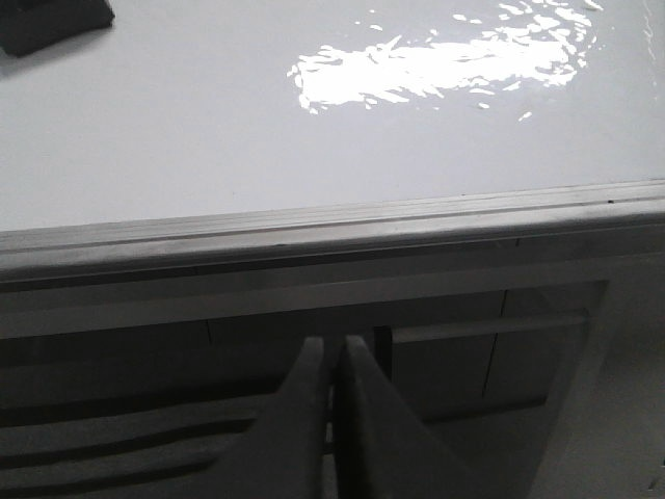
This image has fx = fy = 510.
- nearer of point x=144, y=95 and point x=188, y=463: Point x=144, y=95
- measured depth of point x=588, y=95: 10.7 inches
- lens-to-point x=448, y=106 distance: 10.5 inches
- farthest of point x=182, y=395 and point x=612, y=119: Point x=182, y=395
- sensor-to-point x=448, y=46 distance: 10.7 inches
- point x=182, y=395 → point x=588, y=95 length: 12.3 inches
